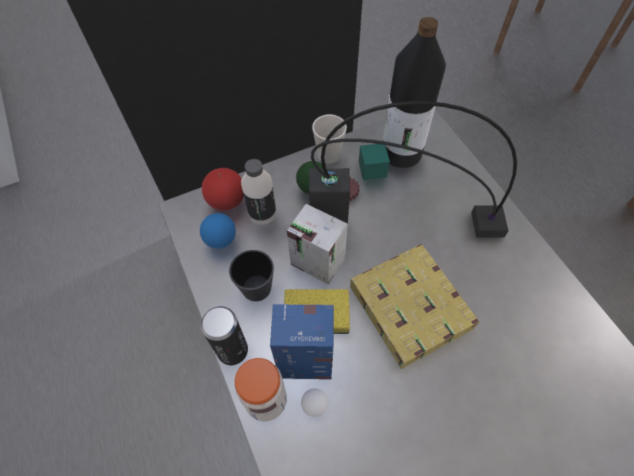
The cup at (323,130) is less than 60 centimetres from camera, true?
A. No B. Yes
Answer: A
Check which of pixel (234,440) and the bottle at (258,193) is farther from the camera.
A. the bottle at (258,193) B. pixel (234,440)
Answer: B
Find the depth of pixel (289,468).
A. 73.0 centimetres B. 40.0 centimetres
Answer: A
